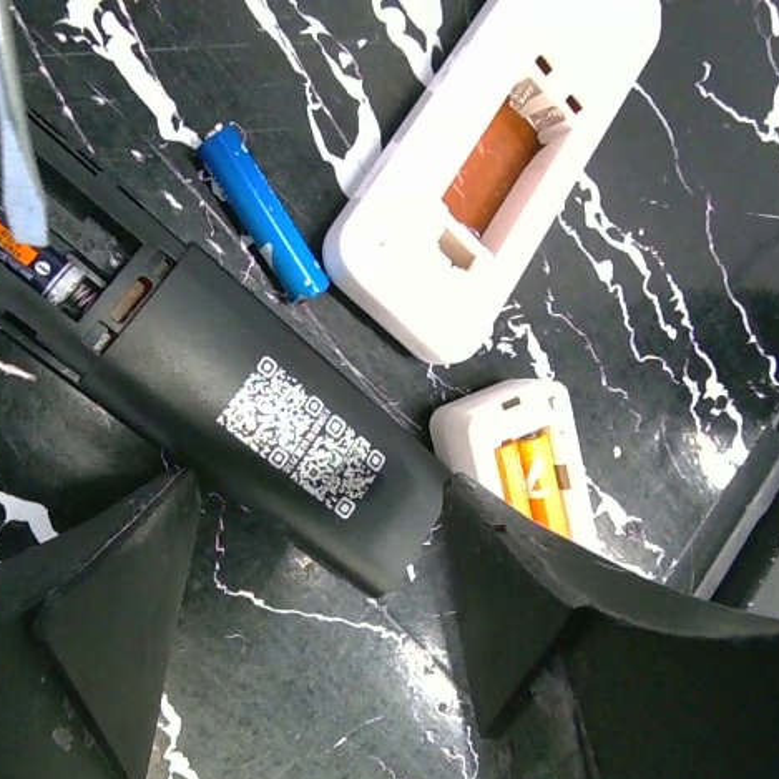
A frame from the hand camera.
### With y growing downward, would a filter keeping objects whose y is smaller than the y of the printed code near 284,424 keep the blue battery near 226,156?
yes

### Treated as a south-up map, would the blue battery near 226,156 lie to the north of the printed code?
no

